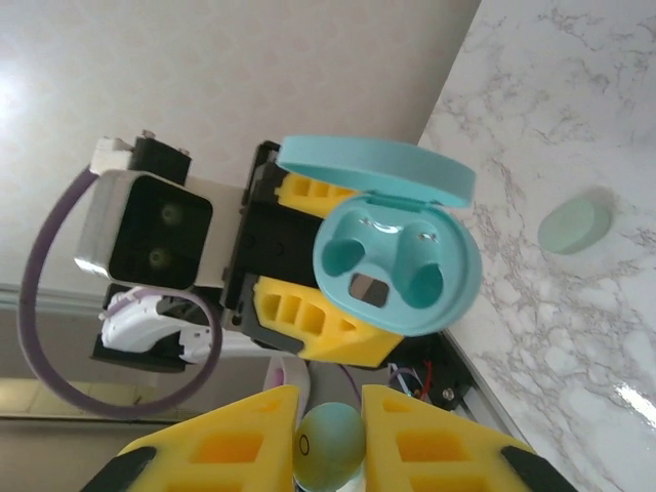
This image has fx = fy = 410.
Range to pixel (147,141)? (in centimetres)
15.9 cm
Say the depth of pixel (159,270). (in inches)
6.2 in
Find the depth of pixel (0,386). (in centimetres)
224.2 cm
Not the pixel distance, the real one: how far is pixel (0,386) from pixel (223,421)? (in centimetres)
292.2 cm
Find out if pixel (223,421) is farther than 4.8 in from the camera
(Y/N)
N
